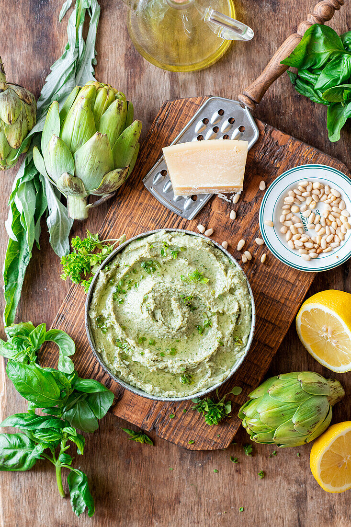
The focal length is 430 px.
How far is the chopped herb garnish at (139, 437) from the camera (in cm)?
238.3
